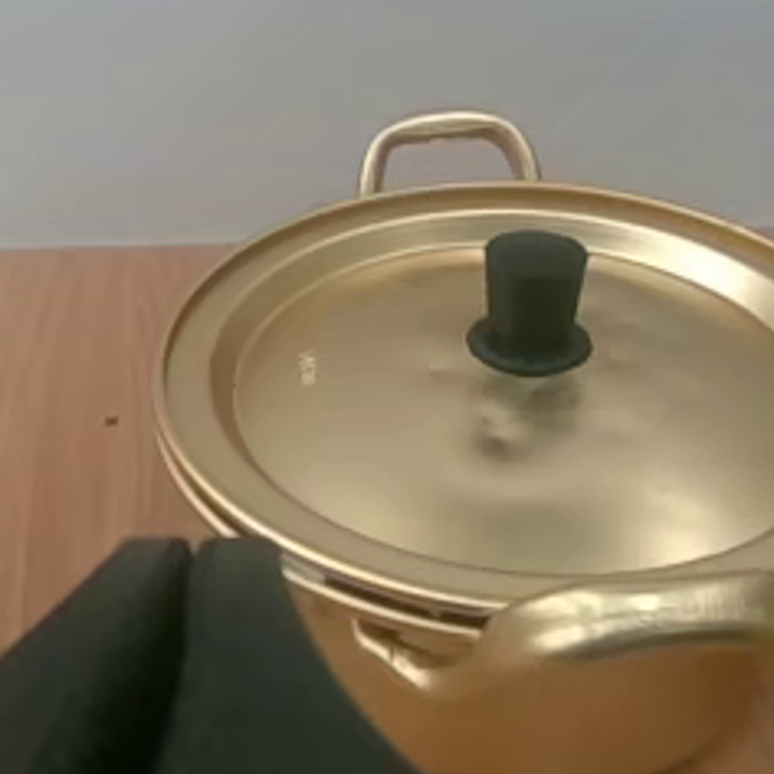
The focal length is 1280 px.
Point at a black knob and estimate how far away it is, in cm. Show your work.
Pixel: (532, 336)
Edge pixels: (531, 231), (531, 375)
Apparent size = 375 − 231 = 144 px
Actual size ≈ 3.2 cm
Depth = focal length × actual size / apparent size = 1280 × 3.2 / 144 = 28.4 cm
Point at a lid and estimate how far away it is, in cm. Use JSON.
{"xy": [480, 395], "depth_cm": 27.9}
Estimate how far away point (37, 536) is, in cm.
35.5
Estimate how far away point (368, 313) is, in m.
0.319
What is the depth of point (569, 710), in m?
0.249
